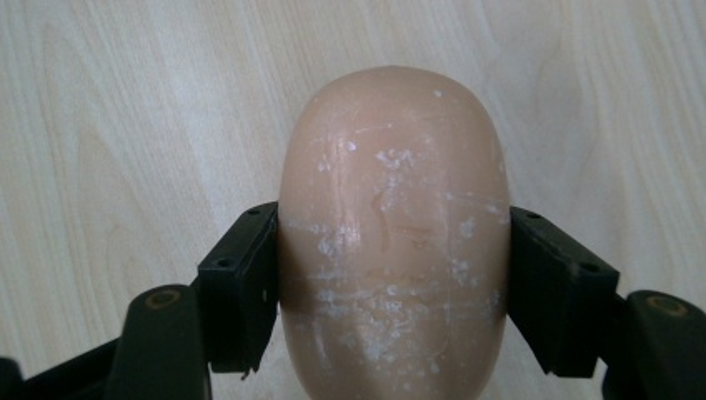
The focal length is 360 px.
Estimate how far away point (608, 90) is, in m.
0.137
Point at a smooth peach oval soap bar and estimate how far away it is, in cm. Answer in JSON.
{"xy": [393, 240], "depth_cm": 7.4}
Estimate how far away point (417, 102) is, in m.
0.079
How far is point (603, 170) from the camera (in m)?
0.137
